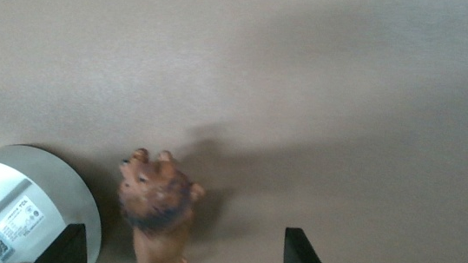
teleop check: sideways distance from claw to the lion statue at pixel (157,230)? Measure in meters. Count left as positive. 0.013
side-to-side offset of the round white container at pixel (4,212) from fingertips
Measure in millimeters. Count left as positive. 123
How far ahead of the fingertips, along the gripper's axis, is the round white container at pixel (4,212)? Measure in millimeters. 56
